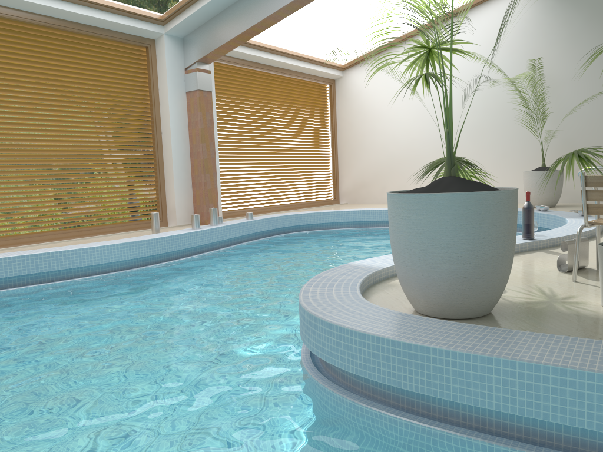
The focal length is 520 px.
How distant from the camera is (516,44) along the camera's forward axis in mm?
10160

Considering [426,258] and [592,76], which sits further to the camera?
[592,76]

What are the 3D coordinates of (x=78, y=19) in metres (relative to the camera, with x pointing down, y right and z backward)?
(-2.86, -3.07, -7.20)

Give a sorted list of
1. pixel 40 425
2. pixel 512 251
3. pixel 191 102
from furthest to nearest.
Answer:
pixel 191 102 > pixel 512 251 > pixel 40 425

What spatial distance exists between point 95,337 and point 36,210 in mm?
13762

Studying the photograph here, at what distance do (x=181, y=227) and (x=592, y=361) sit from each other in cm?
723

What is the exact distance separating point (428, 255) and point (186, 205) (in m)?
6.66

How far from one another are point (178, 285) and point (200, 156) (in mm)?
3902

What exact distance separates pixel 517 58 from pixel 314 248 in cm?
614

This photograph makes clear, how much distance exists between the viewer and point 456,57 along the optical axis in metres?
10.9

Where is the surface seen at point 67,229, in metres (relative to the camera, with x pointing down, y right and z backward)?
(0.05, -3.35, -7.47)

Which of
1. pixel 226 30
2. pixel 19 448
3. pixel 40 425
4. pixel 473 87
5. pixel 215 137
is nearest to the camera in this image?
pixel 19 448

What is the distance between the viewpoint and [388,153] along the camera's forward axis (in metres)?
12.0

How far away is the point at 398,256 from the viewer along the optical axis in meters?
2.69

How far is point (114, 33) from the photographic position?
25.4 feet

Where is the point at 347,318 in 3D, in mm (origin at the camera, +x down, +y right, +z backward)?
(434, 213, -2443)

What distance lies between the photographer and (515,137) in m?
10.3

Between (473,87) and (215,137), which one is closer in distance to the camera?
(215,137)

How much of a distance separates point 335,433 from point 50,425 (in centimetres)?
122

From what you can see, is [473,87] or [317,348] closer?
[317,348]

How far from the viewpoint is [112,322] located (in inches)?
151

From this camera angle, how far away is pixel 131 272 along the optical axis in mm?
5885

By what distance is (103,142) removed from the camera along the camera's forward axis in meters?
7.94
